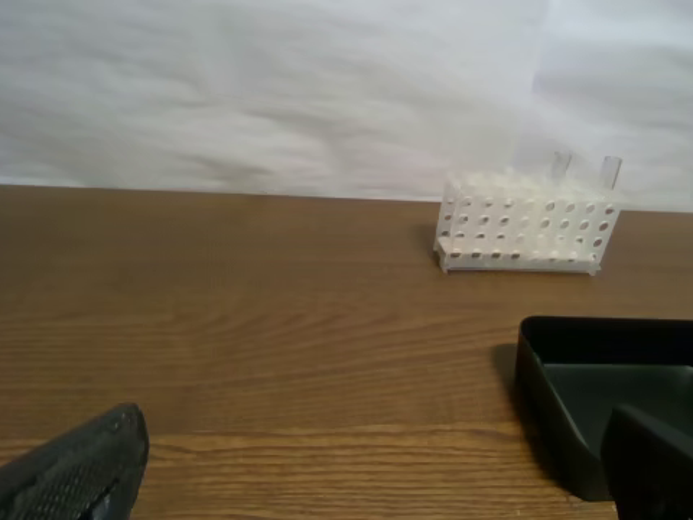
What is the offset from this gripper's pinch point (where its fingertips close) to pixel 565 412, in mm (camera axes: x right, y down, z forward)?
(131, 59, 187)

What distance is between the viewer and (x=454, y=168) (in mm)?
634

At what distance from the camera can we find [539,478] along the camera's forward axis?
0.930ft

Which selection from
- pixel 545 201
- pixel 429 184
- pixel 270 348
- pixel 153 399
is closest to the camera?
pixel 153 399

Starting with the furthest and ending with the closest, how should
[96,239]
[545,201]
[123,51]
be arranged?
[123,51] > [96,239] > [545,201]

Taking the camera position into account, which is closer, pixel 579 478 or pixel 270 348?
pixel 579 478

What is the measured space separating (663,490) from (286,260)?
43.8 cm

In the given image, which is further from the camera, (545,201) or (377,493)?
(545,201)

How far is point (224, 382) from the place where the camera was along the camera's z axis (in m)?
0.340

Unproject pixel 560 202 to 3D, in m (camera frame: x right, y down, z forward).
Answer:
(0.218, -0.058, 0.464)

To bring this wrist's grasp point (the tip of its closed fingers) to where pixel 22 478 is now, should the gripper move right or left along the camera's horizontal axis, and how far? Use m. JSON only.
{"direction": "left", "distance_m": 0.053}

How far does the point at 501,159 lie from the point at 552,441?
42.9 cm

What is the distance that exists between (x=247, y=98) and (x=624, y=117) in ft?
1.634

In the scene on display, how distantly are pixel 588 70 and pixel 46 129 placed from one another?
67.4cm

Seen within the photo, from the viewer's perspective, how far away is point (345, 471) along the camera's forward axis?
0.925 ft

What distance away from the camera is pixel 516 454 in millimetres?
298

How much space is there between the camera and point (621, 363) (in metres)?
0.373

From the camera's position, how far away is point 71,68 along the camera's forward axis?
546 mm

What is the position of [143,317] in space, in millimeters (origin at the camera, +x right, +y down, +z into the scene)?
(-169, 48, 400)

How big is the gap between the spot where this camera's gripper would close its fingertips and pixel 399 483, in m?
0.206

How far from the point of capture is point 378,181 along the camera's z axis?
63.7cm

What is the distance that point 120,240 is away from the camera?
0.507 m

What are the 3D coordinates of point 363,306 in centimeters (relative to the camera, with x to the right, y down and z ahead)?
(1.6, 4.3, 43.1)

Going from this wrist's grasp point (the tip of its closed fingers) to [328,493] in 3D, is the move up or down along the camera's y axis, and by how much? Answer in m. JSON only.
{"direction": "down", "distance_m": 0.098}

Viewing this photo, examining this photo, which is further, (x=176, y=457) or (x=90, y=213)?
(x=90, y=213)

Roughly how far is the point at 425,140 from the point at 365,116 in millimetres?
85

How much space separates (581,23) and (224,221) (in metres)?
0.492
